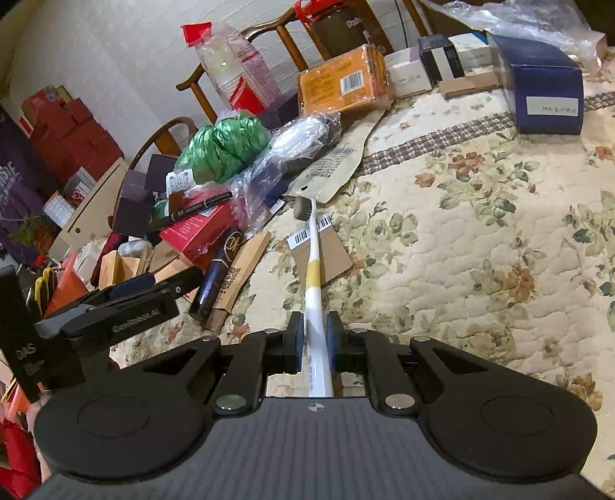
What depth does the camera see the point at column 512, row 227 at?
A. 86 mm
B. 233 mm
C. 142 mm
C
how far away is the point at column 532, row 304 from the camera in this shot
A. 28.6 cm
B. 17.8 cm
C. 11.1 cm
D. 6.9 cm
C
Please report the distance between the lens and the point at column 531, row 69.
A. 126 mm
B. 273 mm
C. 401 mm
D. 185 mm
A
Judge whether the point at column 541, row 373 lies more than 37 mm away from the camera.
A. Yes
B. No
A
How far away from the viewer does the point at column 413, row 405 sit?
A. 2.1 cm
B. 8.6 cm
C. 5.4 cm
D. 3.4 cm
C
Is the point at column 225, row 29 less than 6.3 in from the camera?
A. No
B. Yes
A
